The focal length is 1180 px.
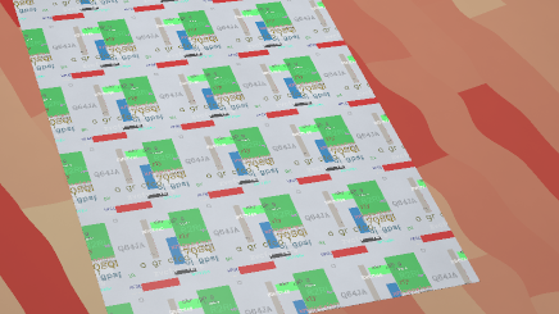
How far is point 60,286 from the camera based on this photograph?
62.5 centimetres

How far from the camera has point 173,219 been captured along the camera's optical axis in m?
0.670

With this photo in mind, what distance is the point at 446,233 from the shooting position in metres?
0.699

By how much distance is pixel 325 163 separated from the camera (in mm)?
721

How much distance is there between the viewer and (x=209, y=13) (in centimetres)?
79.8

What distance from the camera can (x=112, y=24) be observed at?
77.4cm

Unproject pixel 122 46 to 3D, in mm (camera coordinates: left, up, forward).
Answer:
(102, 72, 761)

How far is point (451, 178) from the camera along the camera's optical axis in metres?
0.731

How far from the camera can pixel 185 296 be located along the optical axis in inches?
25.00

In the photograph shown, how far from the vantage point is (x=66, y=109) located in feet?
2.343

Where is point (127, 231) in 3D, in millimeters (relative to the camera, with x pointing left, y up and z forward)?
(85, -42, 658)
